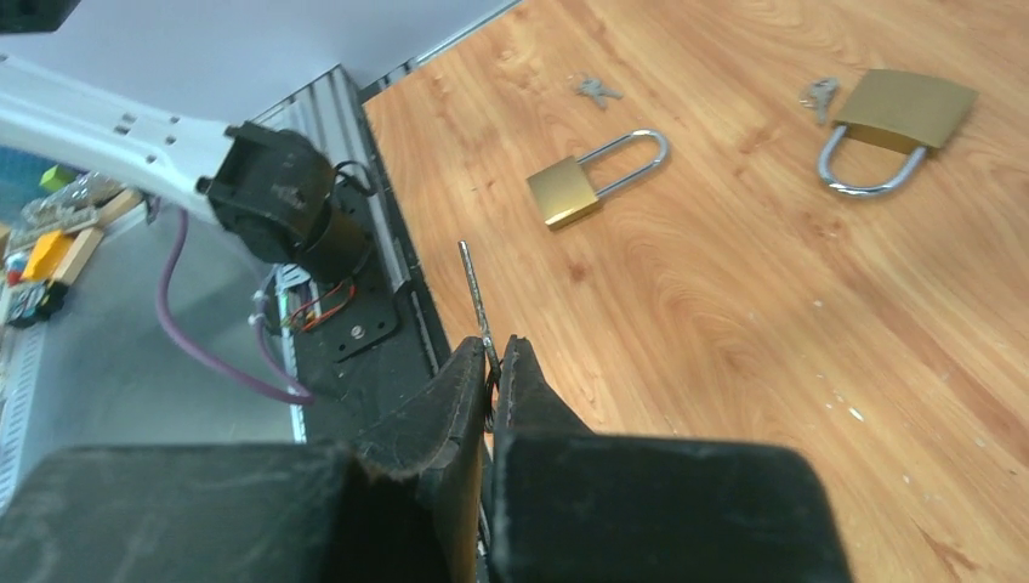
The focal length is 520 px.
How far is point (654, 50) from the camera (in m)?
0.473
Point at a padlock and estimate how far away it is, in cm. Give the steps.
Location: (902, 114)
Endpoints: (848, 195), (927, 76)
Apparent size = sqrt((927 - 848)^2 + (195 - 76)^2) = 143 px
Physical size: about 10.0 cm
Distance = focal length * physical size / apparent size = 520 * 10.0 / 143 = 36.4 cm
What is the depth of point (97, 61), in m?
0.566
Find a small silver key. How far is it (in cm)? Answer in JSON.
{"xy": [591, 88], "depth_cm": 47.8}
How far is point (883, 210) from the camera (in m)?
0.337
